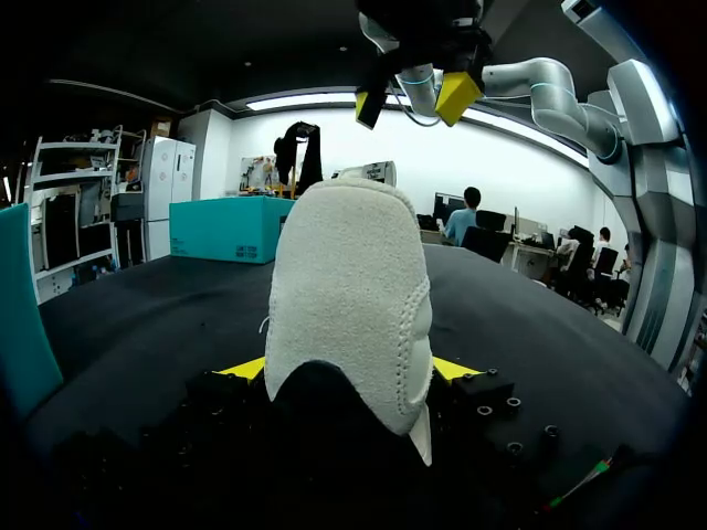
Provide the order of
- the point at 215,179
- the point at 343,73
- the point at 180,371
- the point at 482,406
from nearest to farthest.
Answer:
the point at 482,406, the point at 180,371, the point at 343,73, the point at 215,179

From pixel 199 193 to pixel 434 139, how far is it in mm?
3474

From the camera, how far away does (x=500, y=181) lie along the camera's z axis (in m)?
2.796

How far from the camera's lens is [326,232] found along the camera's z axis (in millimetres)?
75

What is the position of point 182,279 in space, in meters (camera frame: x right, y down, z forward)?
(-0.286, 0.016, 0.321)

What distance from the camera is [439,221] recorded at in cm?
276.3

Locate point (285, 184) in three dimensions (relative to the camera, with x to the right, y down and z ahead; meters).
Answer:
(-0.716, -0.930, 2.345)

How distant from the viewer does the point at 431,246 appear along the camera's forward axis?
924mm

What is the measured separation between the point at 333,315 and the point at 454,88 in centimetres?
15.4

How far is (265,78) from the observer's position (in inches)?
94.81

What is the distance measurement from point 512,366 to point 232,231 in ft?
1.684

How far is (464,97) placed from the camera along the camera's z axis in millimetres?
111

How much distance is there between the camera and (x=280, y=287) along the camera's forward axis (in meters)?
0.076

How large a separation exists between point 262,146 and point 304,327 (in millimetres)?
3899

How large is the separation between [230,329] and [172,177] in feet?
10.706

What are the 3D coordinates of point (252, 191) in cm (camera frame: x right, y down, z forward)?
(-151.5, -120.8, 319.8)

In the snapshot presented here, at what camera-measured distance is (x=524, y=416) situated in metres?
0.101

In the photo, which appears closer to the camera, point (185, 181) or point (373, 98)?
point (373, 98)

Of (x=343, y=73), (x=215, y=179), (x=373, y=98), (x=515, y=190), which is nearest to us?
(x=373, y=98)

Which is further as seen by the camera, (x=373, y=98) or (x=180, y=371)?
(x=373, y=98)

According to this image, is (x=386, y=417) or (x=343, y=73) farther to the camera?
(x=343, y=73)

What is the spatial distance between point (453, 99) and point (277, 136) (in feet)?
12.319

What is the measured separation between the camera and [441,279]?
1.426 feet
